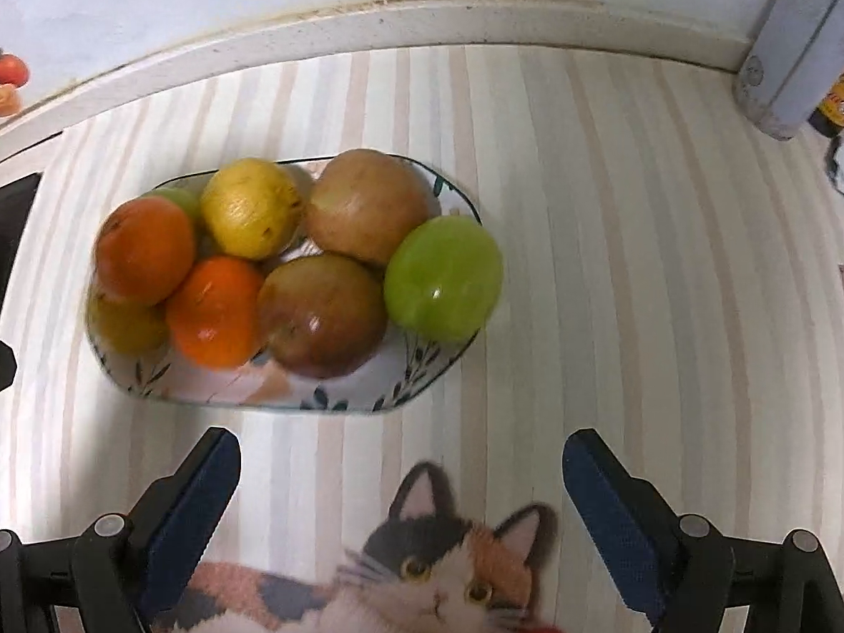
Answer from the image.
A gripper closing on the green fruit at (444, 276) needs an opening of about 5.2 centimetres.
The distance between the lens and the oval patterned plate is 24.1 centimetres.
